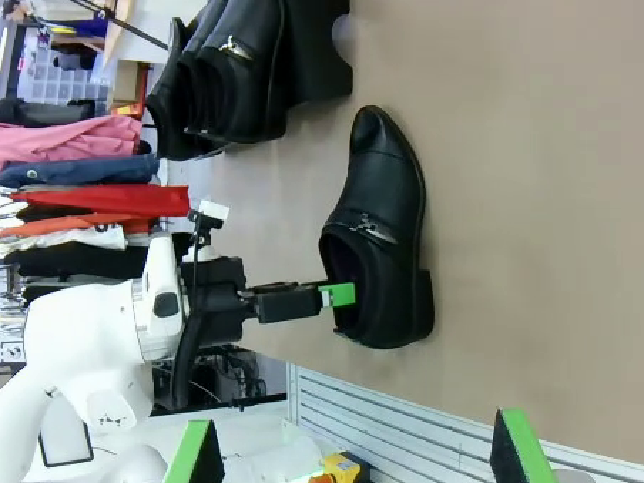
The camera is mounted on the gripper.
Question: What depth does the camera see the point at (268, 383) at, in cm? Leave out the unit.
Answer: 304.5

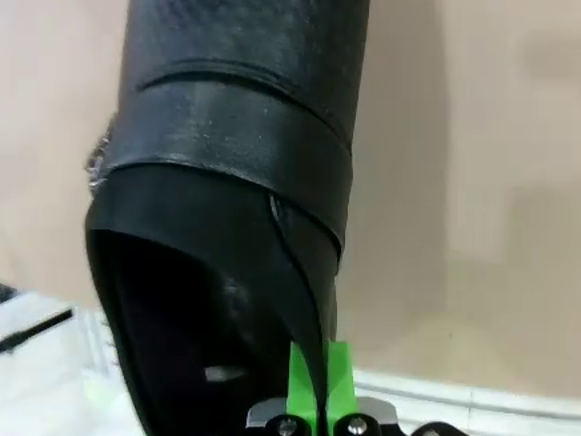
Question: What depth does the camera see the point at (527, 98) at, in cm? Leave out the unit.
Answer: 18.2

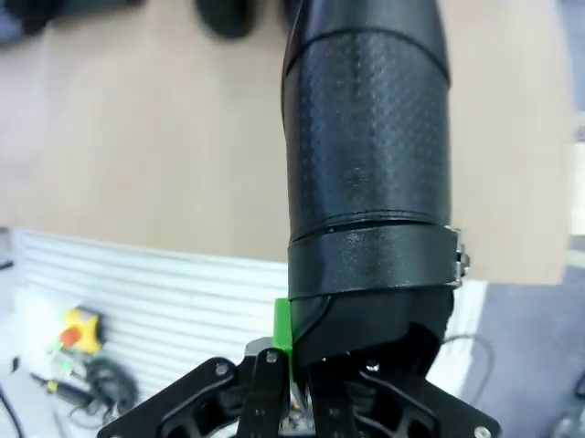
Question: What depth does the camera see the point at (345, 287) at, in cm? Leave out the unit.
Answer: 9.8

